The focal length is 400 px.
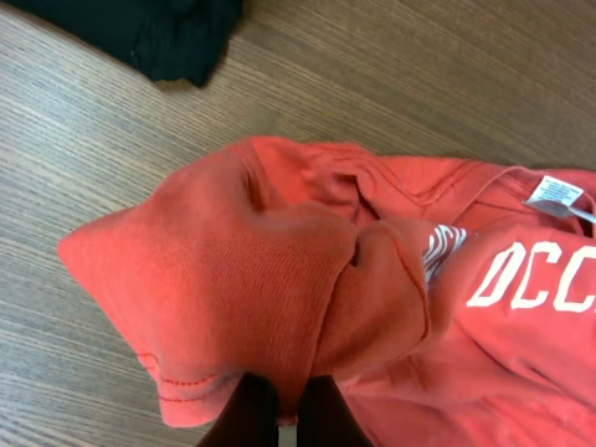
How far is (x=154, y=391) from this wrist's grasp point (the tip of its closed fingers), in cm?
17.4

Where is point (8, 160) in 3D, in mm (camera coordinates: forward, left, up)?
(211, 156, 34)

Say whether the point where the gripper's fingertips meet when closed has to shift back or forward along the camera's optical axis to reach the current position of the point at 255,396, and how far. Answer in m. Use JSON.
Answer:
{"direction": "back", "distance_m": 0.026}

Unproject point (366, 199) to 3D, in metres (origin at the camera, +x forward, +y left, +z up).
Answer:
(0.246, -0.042, 0.015)

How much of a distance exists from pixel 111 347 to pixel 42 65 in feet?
0.525

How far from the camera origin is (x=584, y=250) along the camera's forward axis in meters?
0.267

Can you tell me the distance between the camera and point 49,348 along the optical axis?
21.9cm

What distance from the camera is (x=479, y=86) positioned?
0.278 metres

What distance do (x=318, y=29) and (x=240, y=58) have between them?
2.10 inches

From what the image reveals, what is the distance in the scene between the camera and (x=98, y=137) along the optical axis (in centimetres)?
22.2

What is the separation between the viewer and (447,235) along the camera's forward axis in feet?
0.823

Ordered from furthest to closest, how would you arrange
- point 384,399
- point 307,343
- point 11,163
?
point 384,399
point 11,163
point 307,343

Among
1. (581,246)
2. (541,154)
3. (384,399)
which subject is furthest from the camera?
(541,154)

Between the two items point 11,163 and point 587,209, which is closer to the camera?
point 11,163

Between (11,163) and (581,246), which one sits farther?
(581,246)

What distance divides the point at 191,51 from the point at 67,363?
0.185 metres

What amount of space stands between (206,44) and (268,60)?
41mm

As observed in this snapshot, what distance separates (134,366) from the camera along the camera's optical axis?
9.07 inches

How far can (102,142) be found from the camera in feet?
0.729

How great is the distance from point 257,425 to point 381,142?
22.6 centimetres

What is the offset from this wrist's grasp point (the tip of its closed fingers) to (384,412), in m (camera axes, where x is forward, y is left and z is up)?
(0.151, -0.055, -0.082)

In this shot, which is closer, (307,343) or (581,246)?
(307,343)

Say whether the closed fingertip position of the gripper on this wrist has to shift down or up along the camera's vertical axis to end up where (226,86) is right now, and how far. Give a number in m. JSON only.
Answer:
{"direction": "up", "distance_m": 0.115}

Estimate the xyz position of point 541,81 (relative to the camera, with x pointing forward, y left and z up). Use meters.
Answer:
(0.290, -0.175, 0.102)

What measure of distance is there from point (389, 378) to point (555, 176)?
186 millimetres

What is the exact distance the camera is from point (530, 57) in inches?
11.31

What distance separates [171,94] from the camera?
0.756 feet
